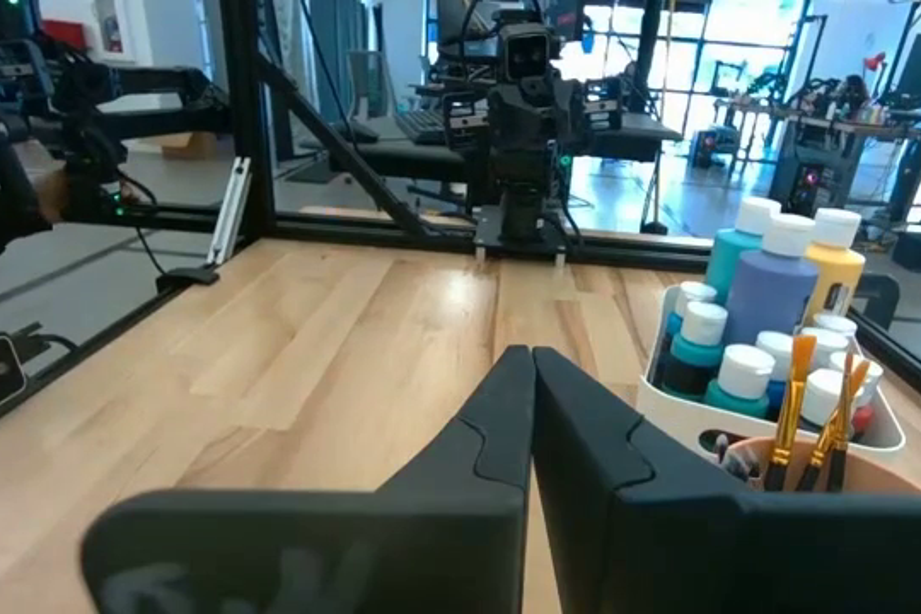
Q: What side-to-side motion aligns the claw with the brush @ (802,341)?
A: Right 98 mm.
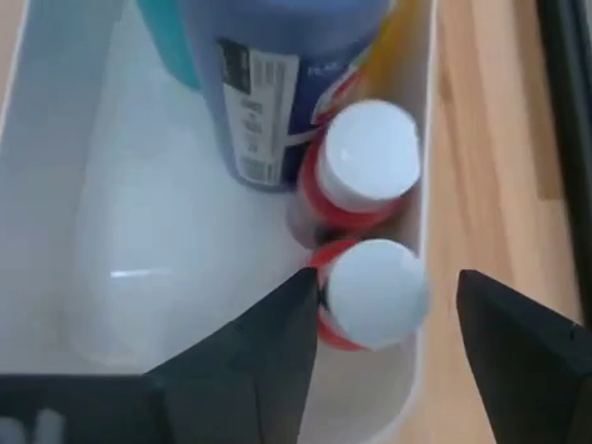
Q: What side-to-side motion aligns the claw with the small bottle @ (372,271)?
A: Left 6 mm.
